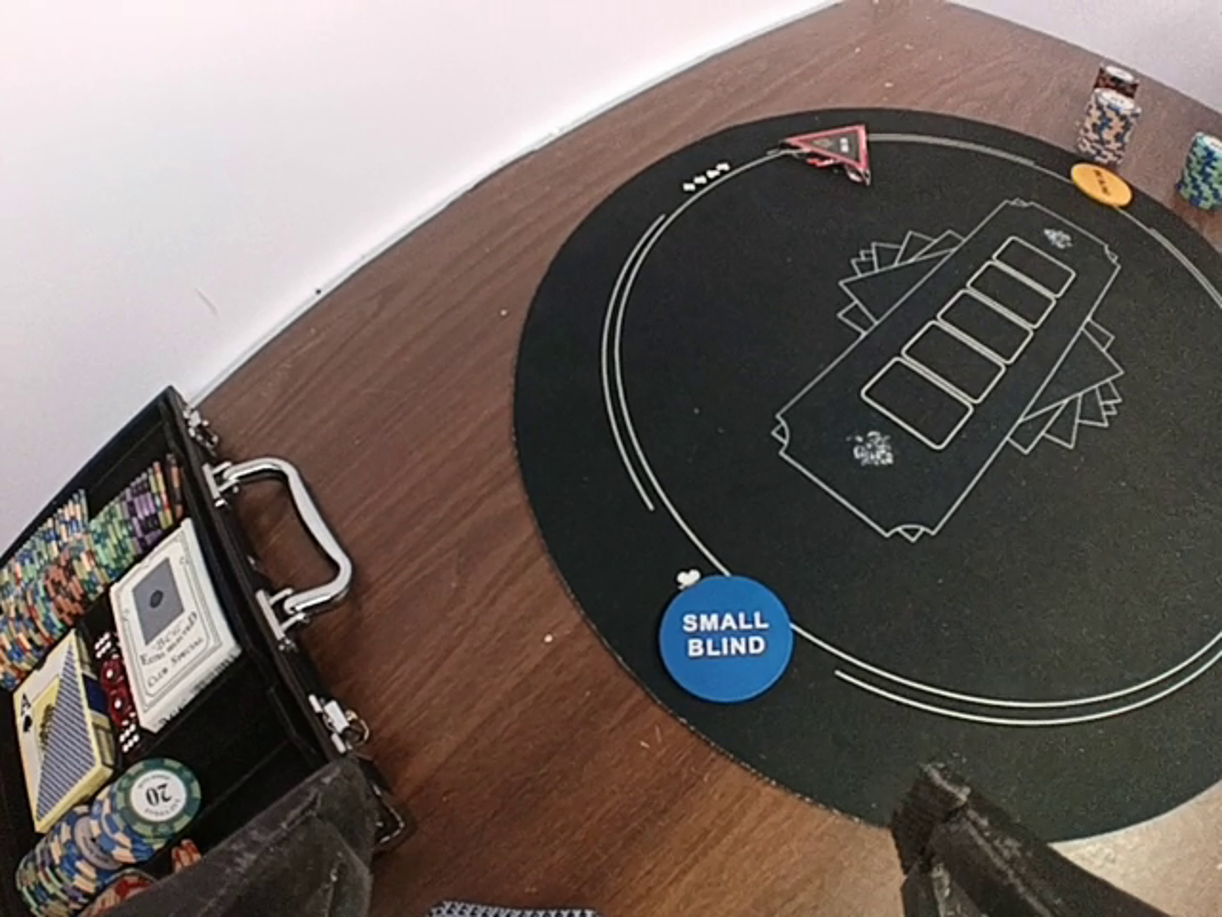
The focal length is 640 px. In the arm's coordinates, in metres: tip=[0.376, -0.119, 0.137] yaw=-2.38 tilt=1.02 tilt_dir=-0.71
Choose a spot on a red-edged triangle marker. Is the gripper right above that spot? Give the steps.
Red-edged triangle marker: pixel (842, 144)
Spot straight below the gripper: (695, 836)
Offset right in the picture: about 0.125 m
Offset up in the picture: about 0.389 m
Picture right, in the arm's axes = (cos(yaw), sin(yaw)) = (cos(-2.38), sin(-2.38)) = (-0.724, -0.690)
Picture up, in the arm's axes = (-sin(yaw), cos(yaw)) = (0.690, -0.724)
Move = offset right * picture right + offset up * picture up = 0.125 * (-0.724, -0.690) + 0.389 * (0.690, -0.724) = (0.178, -0.368) m
New position = tip + move = (0.376, -0.119) + (0.178, -0.368) = (0.554, -0.487) m
Length of the move = sqrt(0.178^2 + (-0.368)^2) = 0.409 m
Lined up (within 0.02 m)? 0.409 >= 0.02, so no
